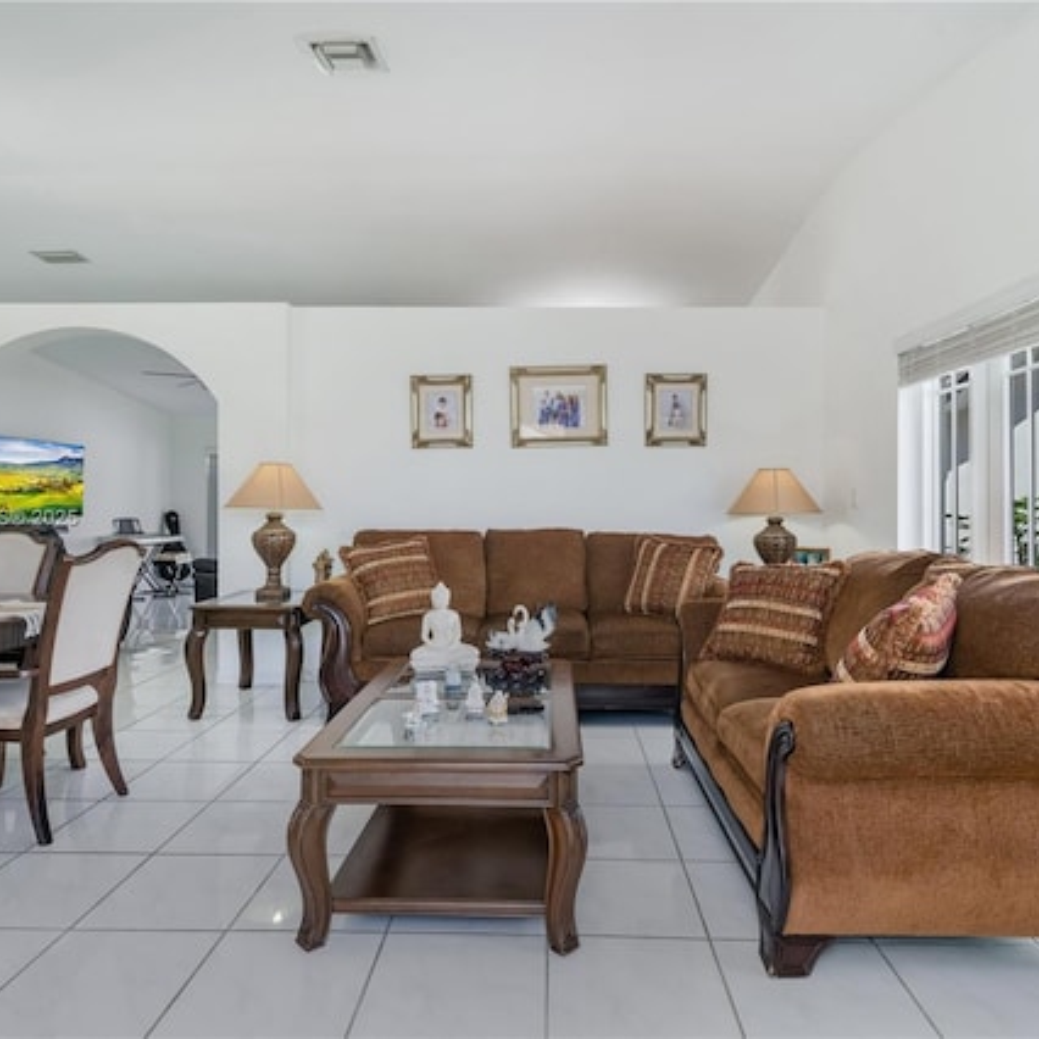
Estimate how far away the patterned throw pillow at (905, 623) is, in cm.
198.0
